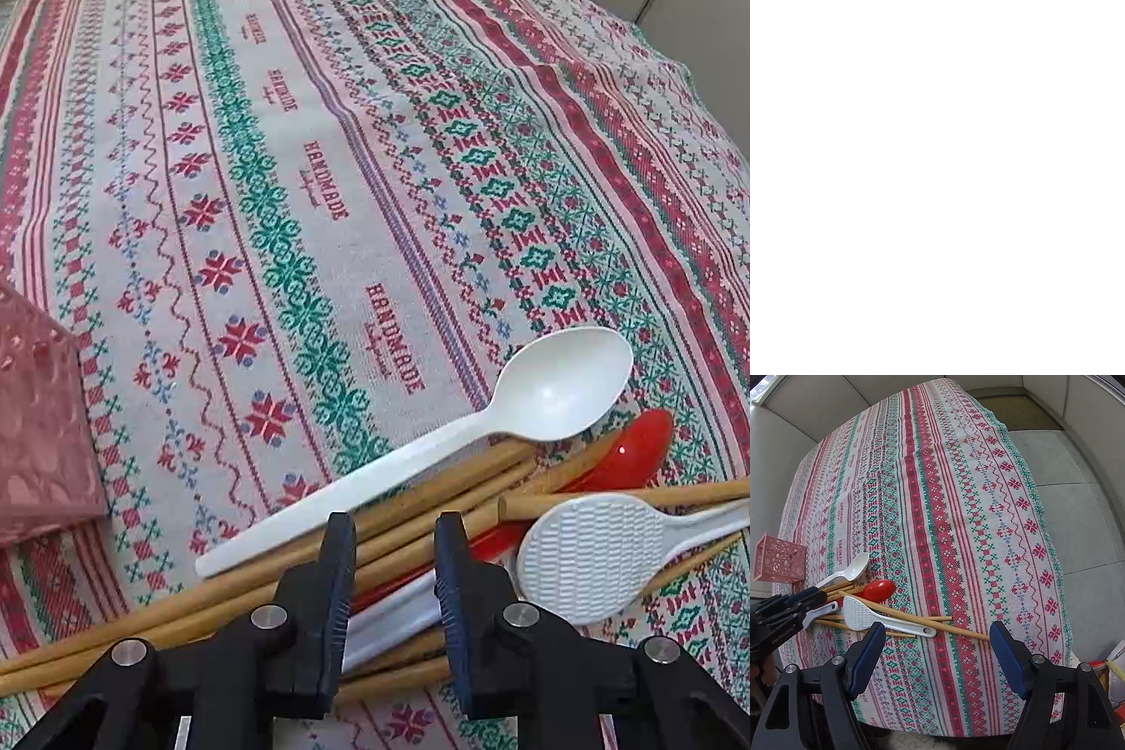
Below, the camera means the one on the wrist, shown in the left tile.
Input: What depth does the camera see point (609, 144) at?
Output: ~199 mm
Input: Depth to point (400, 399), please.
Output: ~155 mm
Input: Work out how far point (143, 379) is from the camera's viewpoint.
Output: ~149 mm
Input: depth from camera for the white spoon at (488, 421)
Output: ~146 mm
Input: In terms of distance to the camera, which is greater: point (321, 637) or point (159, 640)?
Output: point (159, 640)
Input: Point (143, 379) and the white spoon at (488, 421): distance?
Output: ~118 mm
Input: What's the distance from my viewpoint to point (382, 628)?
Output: ~129 mm
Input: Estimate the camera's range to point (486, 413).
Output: ~147 mm
